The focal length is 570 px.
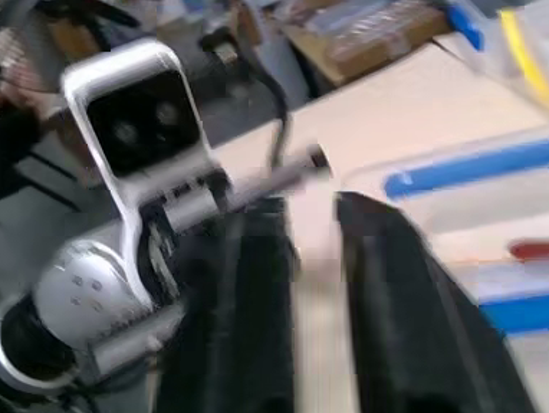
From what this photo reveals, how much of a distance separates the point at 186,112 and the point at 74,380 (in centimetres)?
20.1

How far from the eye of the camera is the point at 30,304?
32.7cm

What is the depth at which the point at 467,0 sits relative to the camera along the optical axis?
2.126 feet

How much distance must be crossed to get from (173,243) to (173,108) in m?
0.054

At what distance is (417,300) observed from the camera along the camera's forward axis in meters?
0.069

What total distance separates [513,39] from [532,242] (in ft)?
0.823

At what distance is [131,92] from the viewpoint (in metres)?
0.218

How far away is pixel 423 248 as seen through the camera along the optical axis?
0.078m

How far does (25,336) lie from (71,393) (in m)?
0.054

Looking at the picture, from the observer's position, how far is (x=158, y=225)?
0.766 feet

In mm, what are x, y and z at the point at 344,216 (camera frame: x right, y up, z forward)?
(11, -1, 87)

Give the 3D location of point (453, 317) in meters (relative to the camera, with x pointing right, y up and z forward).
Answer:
(0.021, -0.013, 0.067)

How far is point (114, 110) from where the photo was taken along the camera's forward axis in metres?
0.218

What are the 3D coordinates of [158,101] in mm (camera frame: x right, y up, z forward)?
(-46, 42, 224)

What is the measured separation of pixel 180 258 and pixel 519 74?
0.488 m

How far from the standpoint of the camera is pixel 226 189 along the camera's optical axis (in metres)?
0.245

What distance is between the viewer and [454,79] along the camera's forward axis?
0.642 m
